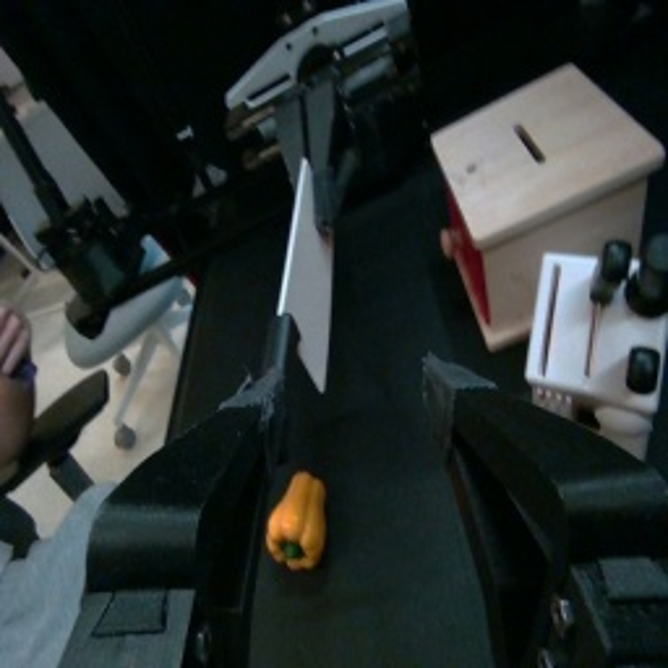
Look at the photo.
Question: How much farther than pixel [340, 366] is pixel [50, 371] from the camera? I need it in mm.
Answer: 1763

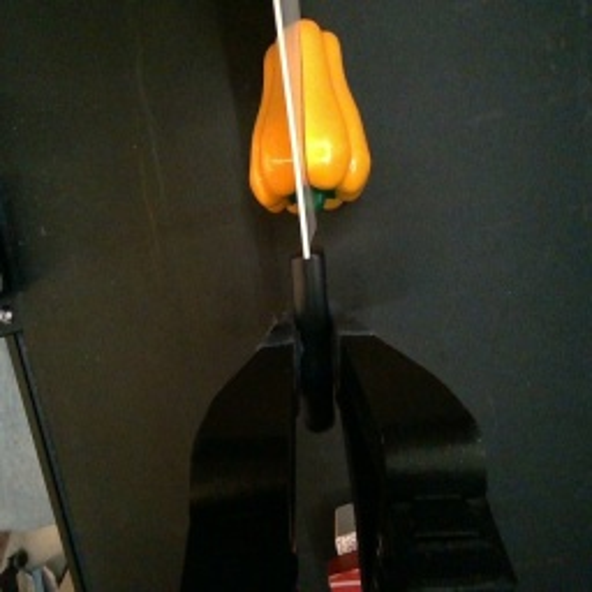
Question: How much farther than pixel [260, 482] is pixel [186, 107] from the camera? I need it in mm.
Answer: 124

